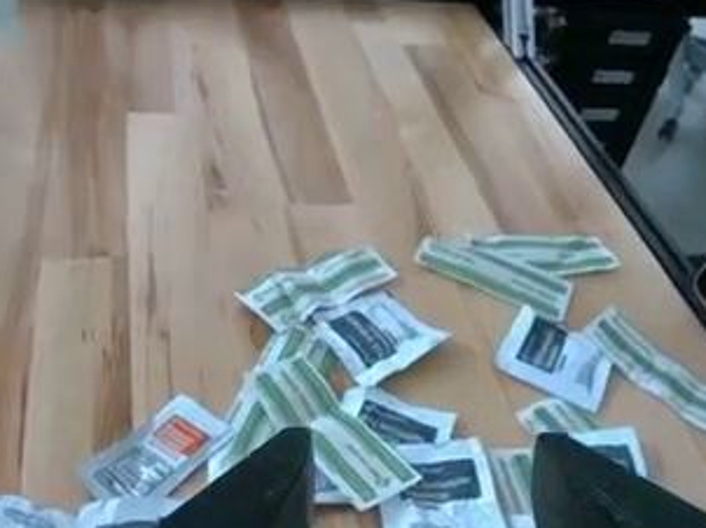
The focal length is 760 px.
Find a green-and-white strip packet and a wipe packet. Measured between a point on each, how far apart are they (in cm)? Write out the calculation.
Green-and-white strip packet: at (499, 276), depth: about 43.5 cm
Wipe packet: at (157, 456), depth: about 31.8 cm
Gap across the image: about 18.5 cm
Depth gap = 43.5 - 31.8 = 11.7 cm
Total distance = sqrt(gap across the image^2 + depth gap^2) = sqrt(18.5^2 + 11.7^2) = 21.9 cm
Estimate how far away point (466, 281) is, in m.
0.428
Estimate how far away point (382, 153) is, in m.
0.507
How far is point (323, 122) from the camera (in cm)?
52.3
